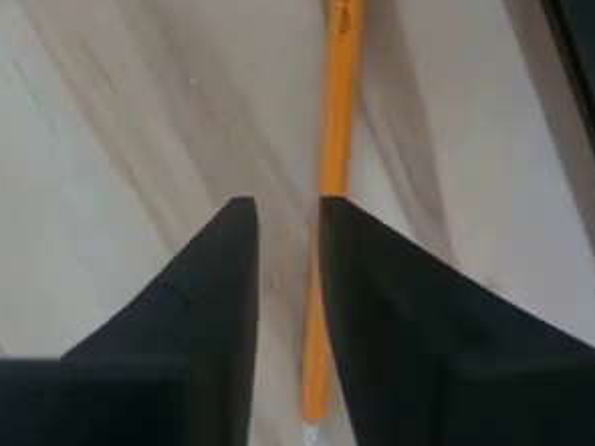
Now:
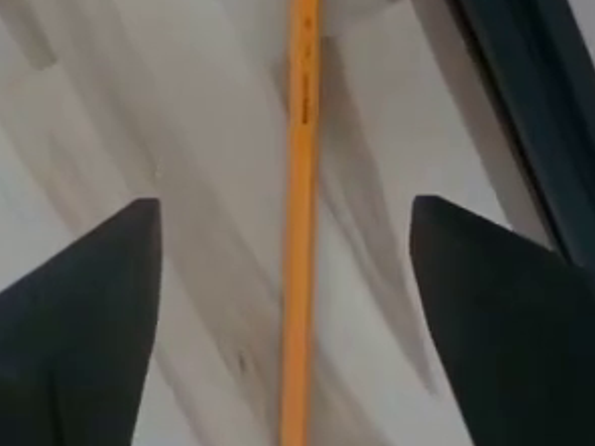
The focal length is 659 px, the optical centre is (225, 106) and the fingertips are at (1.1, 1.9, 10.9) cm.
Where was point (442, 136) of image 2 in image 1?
[492, 54]
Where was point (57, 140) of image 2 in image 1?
[89, 43]
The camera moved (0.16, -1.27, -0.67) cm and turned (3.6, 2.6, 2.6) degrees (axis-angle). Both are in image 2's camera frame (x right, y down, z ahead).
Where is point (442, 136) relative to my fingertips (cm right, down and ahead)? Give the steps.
Same point in image 1: (492, 54)
Lens distortion: small
With the camera's turn undone = (492, 54) rotated by (-3.6, -2.6, -2.6) degrees = (455, 85)
Disparity in y = 85 − 136 = -51 px
Pixels from centre = 85 − 106 = -21 px
Depth = (focal length × move down − pixels from centre × move ahead) / disparity = (659 × (-1.27) − (-21) × (-0.67)) / (-51) = (-836.93 − 14.07) / (-51) = -851 / (-51) = 16.7 cm
Right of the camera = (x − centre x) × depth / focal length = (442 − 225) × 16.7 / 659 = 5.5 cm
Down from the camera = (y − centre y) × depth / focal length = (136 − 106) × 16.7 / 659 = 0.8 cm
From the fingertips = (right, down, depth) − fingertips = (5.5, 0.8, 16.7) − (1.1, 1.9, 10.9) = (4.4, -1.1, 5.8) cm
Between the fingers? no
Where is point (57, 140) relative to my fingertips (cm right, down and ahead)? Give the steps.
Same point in image 1: (89, 43)
Lens distortion: small
With the camera's turn undone = (89, 43) rotated by (-3.6, -2.6, -2.6) degrees = (56, 91)
Disparity in y = 91 − 140 = -49 px
Pixels from centre = 91 − 106 = -15 px
Depth = (focal length × move down − pixels from centre × move ahead) / disparity = (659 × (-1.27) − (-15) × (-0.67)) / (-49) = (-836.93 − 10.05) / (-49) = -846.98 / (-49) = 17.3 cm
Right of the camera = (x − centre x) × depth / focal length = (57 − 225) × 17.3 / 659 = -4.4 cm
Down from the camera = (y − centre y) × depth / focal length = (140 − 106) × 17.3 / 659 = 0.9 cm
From the fingertips = (right, down, depth) − fingertips = (-4.4, 0.9, 17.3) − (1.1, 1.9, 10.9) = (-5.5, -1.0, 6.4) cm
Between the fingers? no
